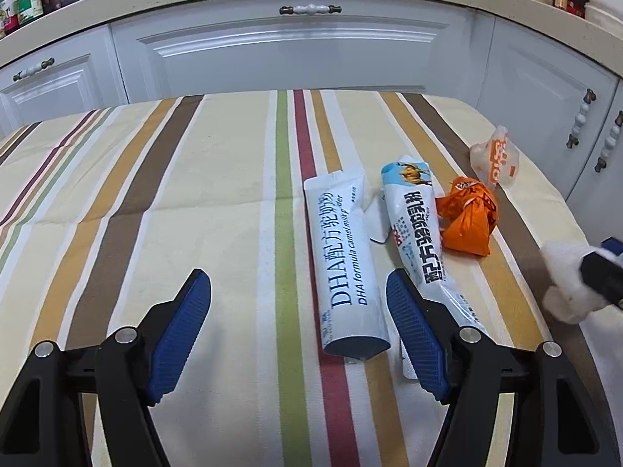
Planning a pinch grasp: is the white milk-powder sachet narrower than the 45 millimeters finger gap? Write 1 for yes and 0 for no.
1

Which is nearest the camera out of the orange wrapper and the table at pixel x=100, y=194?
orange wrapper

